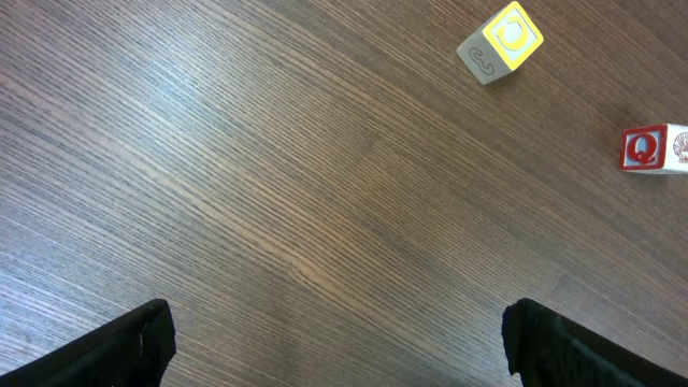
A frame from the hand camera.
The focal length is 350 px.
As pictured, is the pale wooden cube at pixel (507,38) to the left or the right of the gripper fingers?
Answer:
Right
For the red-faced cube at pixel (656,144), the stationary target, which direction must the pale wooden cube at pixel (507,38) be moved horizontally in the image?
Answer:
Right
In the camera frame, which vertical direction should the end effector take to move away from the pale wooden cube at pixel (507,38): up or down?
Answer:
Down
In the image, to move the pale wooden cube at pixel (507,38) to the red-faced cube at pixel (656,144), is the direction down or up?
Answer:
Down
